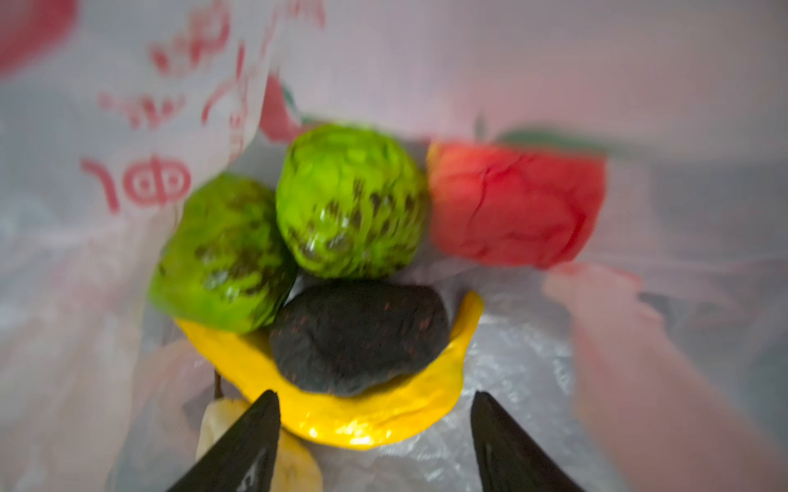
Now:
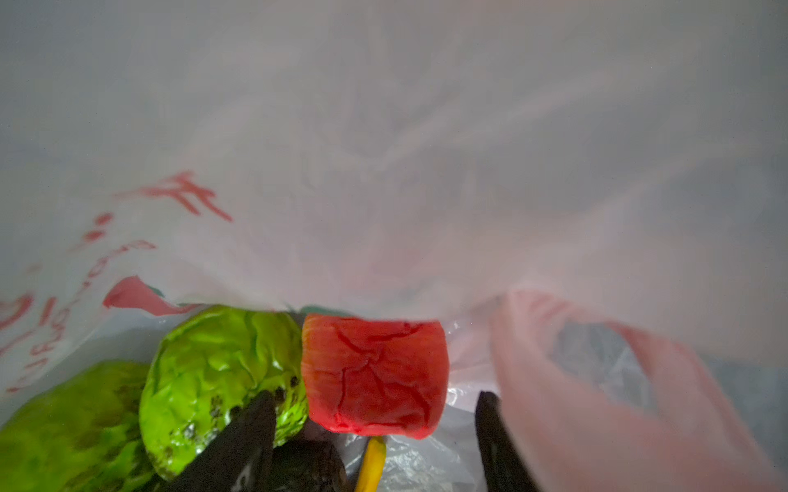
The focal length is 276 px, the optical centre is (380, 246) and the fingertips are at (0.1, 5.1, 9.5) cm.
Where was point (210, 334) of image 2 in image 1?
[344, 133]
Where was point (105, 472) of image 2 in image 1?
[250, 237]
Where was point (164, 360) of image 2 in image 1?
[299, 152]
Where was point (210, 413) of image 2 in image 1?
[352, 194]
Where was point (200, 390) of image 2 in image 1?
[342, 173]
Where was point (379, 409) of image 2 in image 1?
[520, 221]
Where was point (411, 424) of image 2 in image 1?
[557, 235]
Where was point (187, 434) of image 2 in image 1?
[329, 211]
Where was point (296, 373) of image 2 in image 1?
[423, 189]
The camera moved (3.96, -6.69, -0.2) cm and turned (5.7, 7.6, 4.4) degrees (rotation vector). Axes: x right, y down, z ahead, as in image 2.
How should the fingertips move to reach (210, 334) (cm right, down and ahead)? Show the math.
Match in image 1: (344, 133)
Lens distortion: small
With the camera's turn undone = (344, 133) rotated by (-5.7, -7.6, -4.4) degrees = (300, 166)
Shift in y = 166 − 334 = -168 px
Pixels from centre = 166 − 246 = -80 px
Depth = (focal length × move down − pixels from centre × move ahead) ÷ shift = (276 × (-6.69) − (-80) × (-0.2)) ÷ (-168) = (-1846.44 − 16) ÷ (-168) = -1862.44 ÷ (-168) = 11.1 cm
Right of the camera ≈ -6.8 cm
Down from the camera ≈ 3.3 cm
Offset = (right, down, depth) − fingertips = (-6.8, 3.3, 11.1) − (0.1, 5.1, 9.5) = (-6.9, -1.8, 1.6) cm
Would the fingertips close on that exact spot? no
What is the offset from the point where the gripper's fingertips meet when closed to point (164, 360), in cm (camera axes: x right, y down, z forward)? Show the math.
Match in image 1: (299, 152)
Lens distortion: small, but non-square pixels can throw off triangulation
Depth by eye ≈ 11.4 cm
Right of the camera ≈ -8.9 cm
Down from the camera ≈ 4.4 cm
Offset = (right, down, depth) − fingertips = (-8.9, 4.4, 11.4) − (0.1, 5.1, 9.5) = (-9.0, -0.7, 1.9) cm
Would the fingertips close on that exact spot? no
